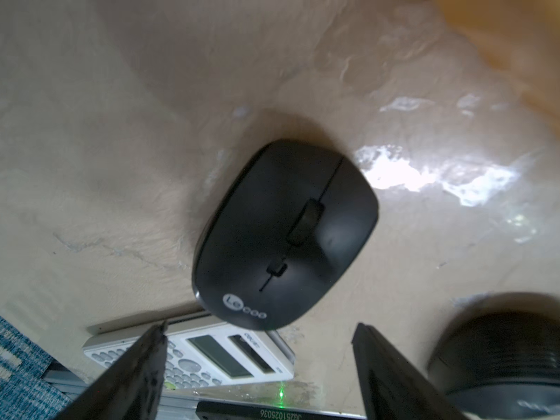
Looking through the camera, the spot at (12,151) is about 10.1 cm away.
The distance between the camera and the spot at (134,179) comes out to 10.5 cm.
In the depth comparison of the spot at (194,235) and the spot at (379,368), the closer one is the spot at (379,368).
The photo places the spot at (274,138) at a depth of 9.0 cm.
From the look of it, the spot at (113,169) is 10.2 cm from the camera.
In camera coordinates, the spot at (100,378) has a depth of 6.5 cm.
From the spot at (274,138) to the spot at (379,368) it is 8.4 cm.
